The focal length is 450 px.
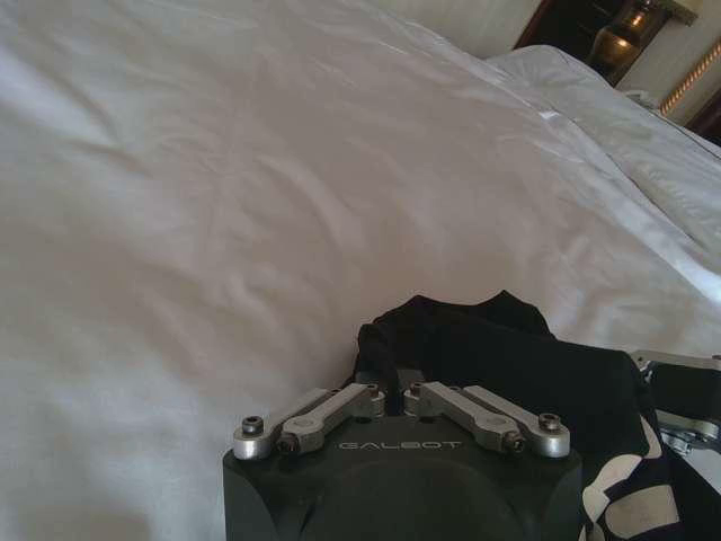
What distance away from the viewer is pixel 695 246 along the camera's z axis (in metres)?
0.712

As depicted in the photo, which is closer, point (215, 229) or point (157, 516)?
point (157, 516)

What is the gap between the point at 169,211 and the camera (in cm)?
26.1

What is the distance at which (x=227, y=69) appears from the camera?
437 mm

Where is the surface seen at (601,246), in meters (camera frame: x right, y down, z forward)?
(0.296, -0.038, 0.550)

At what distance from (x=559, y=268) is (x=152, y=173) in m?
0.395

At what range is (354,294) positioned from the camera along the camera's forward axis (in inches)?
11.32

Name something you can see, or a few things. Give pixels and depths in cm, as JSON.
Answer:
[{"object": "black shirt", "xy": [484, 351], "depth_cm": 24.3}]

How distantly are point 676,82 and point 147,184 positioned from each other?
248.8cm

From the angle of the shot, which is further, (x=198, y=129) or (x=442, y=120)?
(x=442, y=120)

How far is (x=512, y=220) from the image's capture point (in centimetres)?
48.9

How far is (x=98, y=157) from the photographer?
0.894 ft

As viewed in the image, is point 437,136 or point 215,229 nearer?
point 215,229

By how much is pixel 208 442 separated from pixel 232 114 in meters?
0.283

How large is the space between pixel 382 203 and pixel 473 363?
0.185m

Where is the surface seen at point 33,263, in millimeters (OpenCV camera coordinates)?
(-149, -6, 200)

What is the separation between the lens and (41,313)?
182 mm

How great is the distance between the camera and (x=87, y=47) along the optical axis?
0.357 metres
